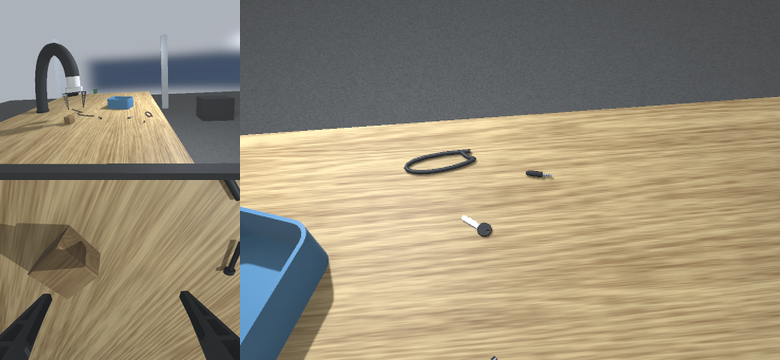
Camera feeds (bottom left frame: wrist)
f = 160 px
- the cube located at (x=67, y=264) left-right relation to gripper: left
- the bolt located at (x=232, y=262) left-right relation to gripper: right
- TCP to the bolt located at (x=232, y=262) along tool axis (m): 0.073
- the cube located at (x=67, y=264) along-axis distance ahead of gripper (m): 0.035
